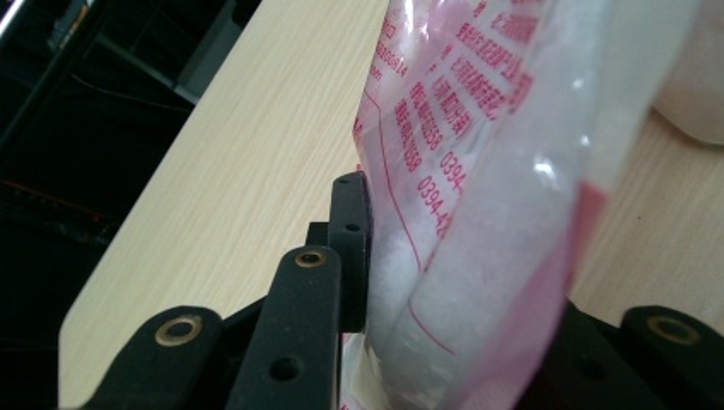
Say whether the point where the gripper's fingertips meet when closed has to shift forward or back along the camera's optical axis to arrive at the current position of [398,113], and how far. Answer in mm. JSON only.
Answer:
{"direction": "back", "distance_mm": 18}

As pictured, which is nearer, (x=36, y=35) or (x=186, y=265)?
(x=186, y=265)

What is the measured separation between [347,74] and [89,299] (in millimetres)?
393

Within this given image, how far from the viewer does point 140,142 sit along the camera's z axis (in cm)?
156.4

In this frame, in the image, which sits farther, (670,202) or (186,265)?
(186,265)

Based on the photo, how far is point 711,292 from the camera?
105 millimetres

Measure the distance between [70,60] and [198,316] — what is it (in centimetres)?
122.4

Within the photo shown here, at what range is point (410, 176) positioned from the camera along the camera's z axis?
3.29 inches

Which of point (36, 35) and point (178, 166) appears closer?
point (178, 166)

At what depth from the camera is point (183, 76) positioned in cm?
153.9

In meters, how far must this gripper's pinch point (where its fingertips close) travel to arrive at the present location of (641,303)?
0.080

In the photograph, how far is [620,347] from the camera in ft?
0.200

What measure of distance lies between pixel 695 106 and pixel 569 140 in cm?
10.3

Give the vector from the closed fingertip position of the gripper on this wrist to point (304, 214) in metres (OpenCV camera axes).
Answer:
(-0.045, -0.002, 0.121)

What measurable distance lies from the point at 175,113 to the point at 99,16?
2.135 ft

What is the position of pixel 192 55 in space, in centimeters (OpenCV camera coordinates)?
(-72.3, -63.9, 157.2)

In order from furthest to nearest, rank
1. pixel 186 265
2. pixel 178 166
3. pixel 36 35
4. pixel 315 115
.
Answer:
pixel 36 35 > pixel 178 166 > pixel 186 265 > pixel 315 115

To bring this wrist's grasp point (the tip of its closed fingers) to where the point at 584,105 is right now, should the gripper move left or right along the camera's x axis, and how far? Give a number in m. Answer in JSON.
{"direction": "right", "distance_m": 0.023}

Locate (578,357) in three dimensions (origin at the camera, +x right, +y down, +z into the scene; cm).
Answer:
(3.2, 2.2, 5.4)

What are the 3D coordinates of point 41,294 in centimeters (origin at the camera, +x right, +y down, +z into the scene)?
(-105.4, 29.5, 121.2)

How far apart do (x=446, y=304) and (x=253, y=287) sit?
0.198 metres

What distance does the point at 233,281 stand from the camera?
25.6 cm

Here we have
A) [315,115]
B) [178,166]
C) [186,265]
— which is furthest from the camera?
[178,166]

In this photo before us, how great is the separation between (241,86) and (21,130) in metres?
0.924

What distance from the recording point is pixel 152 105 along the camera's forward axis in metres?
1.530

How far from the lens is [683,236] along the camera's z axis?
0.372ft

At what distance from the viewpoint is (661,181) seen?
0.403 feet
